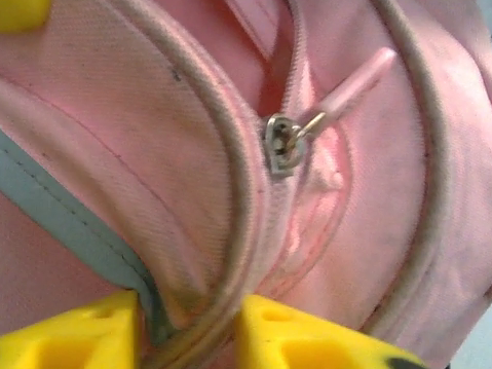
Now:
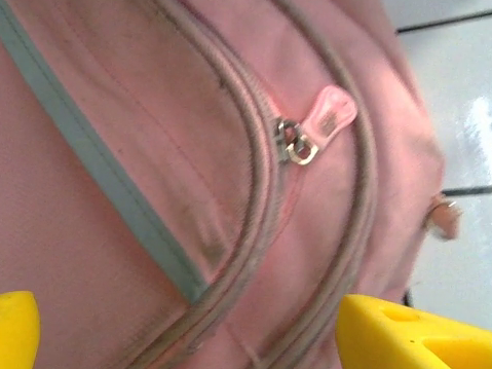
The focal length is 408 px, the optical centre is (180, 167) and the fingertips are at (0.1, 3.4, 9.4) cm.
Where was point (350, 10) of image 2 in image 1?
[440, 17]
